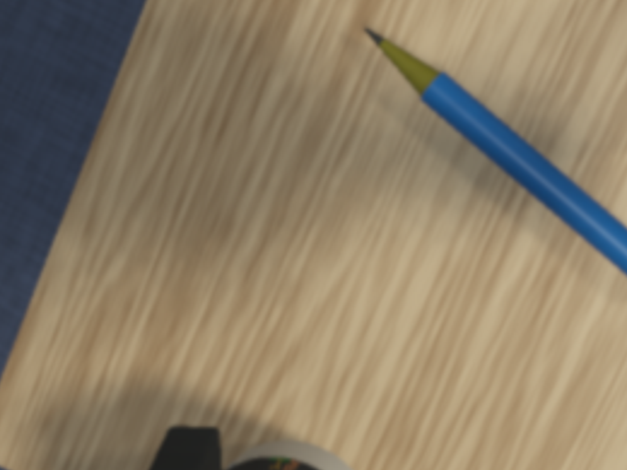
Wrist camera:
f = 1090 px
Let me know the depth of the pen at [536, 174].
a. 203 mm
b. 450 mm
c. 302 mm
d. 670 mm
c. 302 mm
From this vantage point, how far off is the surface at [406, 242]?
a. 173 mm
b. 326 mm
b. 326 mm
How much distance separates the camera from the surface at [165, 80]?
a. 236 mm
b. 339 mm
b. 339 mm
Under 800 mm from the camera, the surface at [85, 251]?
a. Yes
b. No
a. Yes
